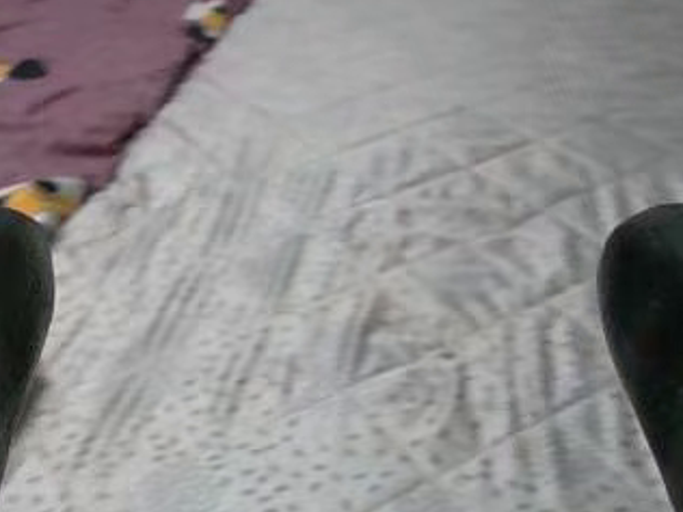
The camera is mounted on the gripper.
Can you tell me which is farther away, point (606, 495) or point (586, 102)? point (586, 102)
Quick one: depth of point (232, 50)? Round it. about 1.09 m
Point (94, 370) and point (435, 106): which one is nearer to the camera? point (94, 370)
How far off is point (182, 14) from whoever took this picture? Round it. about 1.13 m
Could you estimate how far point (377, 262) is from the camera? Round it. about 0.72 m
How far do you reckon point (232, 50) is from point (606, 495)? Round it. about 0.74 m
